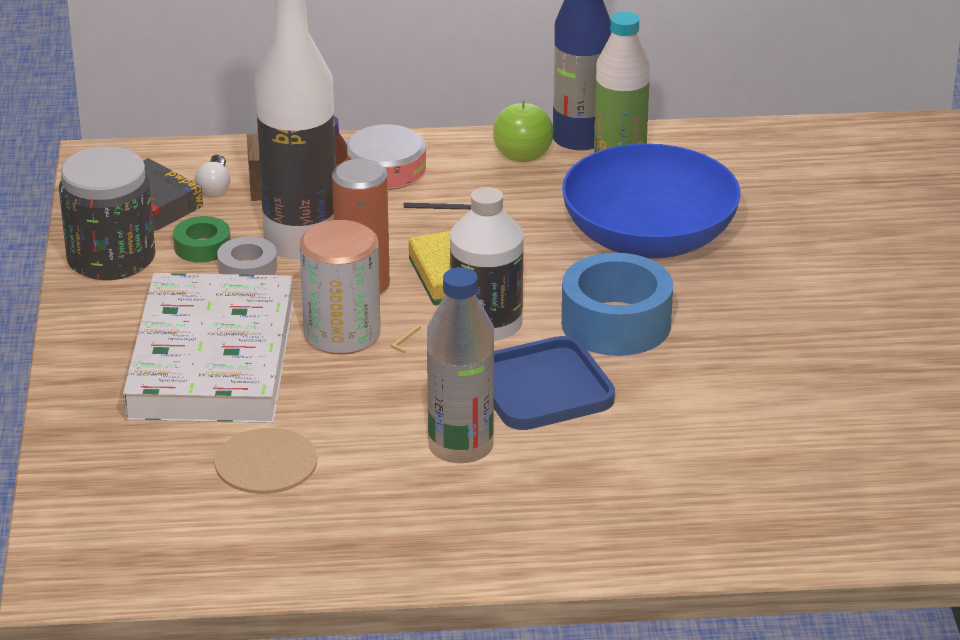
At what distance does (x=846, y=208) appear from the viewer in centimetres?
261.7

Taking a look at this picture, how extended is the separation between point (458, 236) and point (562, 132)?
37.2cm

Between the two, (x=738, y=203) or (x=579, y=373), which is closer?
(x=579, y=373)

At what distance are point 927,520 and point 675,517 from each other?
0.219 metres

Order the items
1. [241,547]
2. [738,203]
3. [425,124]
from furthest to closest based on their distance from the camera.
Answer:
[425,124], [738,203], [241,547]

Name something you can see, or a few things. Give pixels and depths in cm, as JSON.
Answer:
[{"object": "can", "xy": [391, 152], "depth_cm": 264.1}]

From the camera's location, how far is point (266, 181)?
2501mm

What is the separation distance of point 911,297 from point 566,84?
0.447 m

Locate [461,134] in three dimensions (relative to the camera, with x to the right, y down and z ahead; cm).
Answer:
(-2.0, -20.2, 274.1)

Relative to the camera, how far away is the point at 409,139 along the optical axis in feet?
8.738

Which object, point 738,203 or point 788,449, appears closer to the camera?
point 788,449

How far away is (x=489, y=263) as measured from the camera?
236.8cm

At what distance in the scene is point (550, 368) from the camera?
7.798 feet

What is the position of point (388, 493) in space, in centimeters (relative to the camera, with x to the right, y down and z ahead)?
(-8.1, 15.3, 222.6)

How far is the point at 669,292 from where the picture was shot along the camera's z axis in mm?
2402

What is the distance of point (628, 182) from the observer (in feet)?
8.598

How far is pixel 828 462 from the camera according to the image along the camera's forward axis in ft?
7.425

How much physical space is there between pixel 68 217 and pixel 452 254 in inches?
15.33
